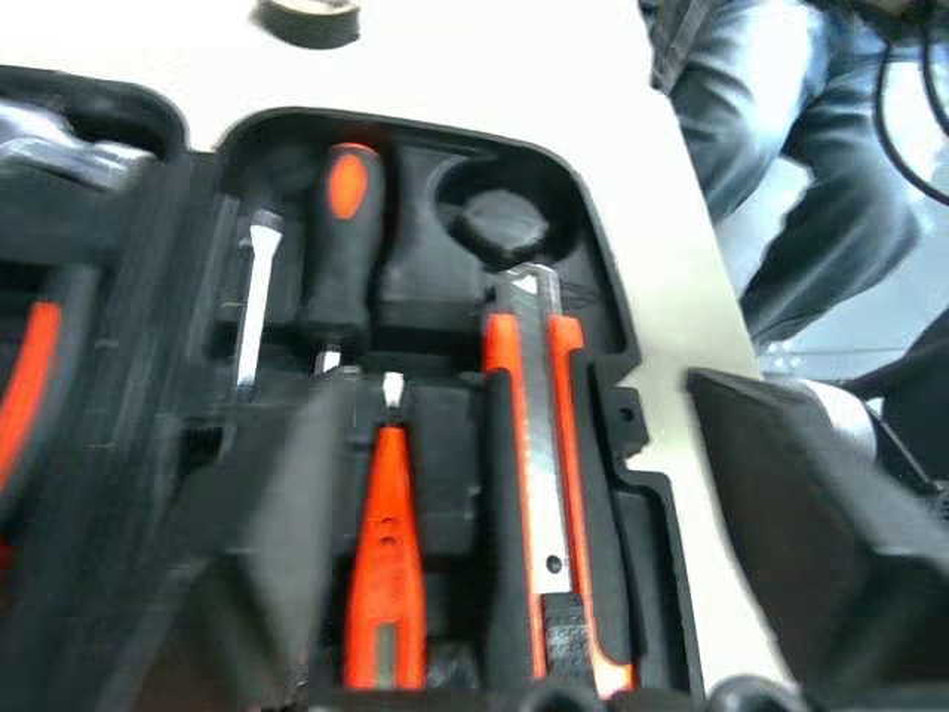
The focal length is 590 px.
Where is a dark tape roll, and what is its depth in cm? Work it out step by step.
Position in the image: (304, 22)
Endpoints: (263, 24), (358, 24)
Size in the image = 358 - 263 = 95 px
Physical size ≈ 4.6 cm
Depth = focal length × physical size / size in the image = 590 × 4.6 / 95 = 28.6 cm
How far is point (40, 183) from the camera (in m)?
0.181
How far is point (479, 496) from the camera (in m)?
0.161
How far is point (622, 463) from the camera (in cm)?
16.9
